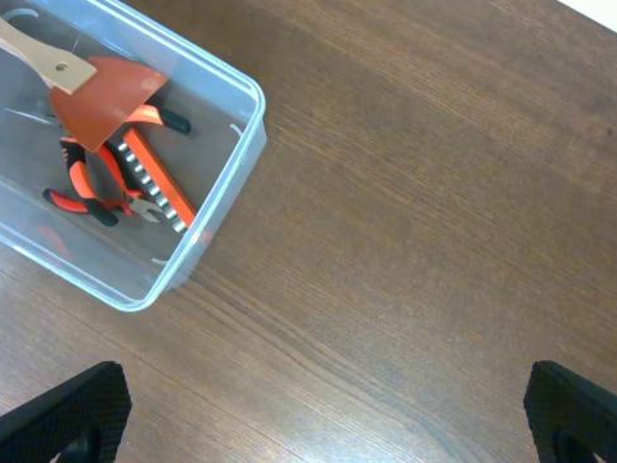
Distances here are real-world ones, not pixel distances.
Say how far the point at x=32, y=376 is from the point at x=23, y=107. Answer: Roughly 253 mm
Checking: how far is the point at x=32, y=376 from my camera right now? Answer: Roughly 390 mm
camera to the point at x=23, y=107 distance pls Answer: Roughly 402 mm
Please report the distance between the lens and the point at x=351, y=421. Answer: Roughly 378 mm
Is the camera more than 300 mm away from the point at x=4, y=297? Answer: Yes
